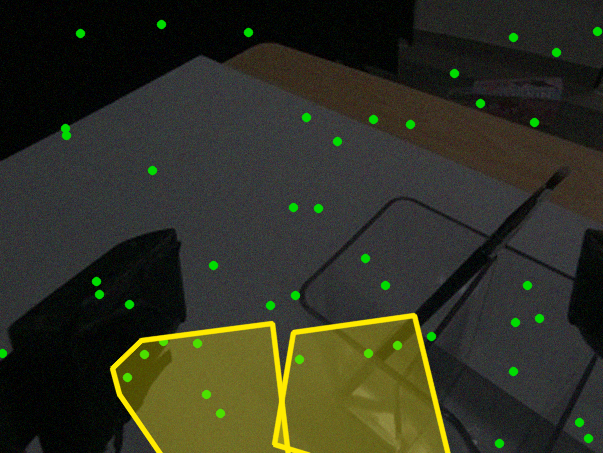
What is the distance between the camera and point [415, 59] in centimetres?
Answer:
165.5
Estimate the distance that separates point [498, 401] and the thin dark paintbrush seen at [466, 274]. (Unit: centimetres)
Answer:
9.4
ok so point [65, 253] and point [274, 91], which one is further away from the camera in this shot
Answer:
point [274, 91]
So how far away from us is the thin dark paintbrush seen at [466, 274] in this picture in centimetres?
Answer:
14.4
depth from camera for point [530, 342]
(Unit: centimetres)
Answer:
16.1
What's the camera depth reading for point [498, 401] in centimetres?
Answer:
19.5
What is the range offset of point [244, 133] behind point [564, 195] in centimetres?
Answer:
8.7
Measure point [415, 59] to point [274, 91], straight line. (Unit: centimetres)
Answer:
143.7
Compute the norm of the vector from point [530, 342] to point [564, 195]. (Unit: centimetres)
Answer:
19.0
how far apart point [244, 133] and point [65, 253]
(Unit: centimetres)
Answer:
17.6
